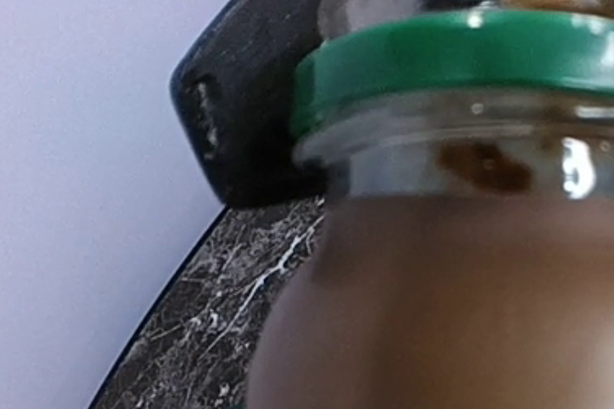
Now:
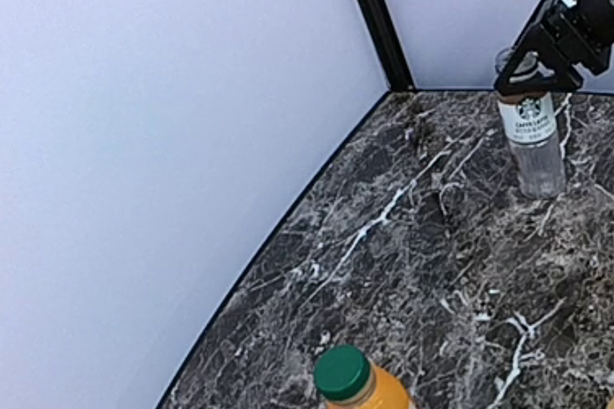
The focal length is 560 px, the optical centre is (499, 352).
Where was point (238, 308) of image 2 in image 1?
[139, 358]
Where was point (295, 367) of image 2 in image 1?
out of view
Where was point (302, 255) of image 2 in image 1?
[200, 303]
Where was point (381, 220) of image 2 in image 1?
[279, 269]
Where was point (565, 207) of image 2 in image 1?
hidden
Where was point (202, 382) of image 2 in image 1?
out of view
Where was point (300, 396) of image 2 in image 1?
out of view
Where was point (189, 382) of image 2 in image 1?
out of view
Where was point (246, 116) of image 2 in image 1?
[148, 160]
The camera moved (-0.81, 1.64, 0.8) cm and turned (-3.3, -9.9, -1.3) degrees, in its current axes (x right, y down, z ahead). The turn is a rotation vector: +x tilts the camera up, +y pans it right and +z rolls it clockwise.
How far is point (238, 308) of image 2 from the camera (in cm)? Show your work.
Same point in image 1: (139, 358)
Lens distortion: too large to triangulate
Depth by eye ≈ 60.3 cm
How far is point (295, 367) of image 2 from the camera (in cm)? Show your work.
Same point in image 1: out of view, so can't triangulate
Depth by eye ≈ 53.5 cm
